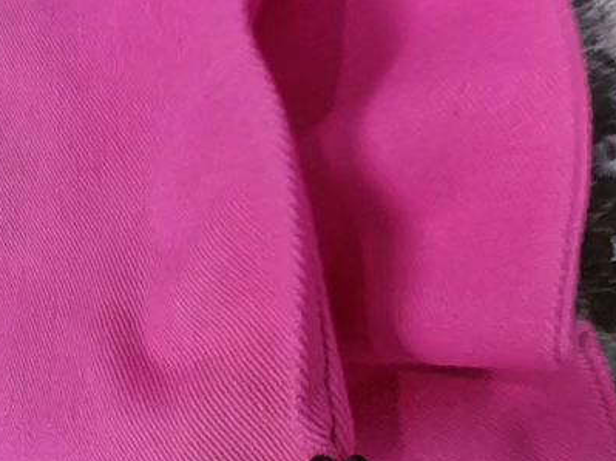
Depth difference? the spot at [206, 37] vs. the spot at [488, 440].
2.4 cm.

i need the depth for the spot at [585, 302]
11.8 cm.

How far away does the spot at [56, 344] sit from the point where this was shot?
15.6 cm.

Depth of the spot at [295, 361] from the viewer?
10.5 cm.

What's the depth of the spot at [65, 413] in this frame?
14.9 cm.

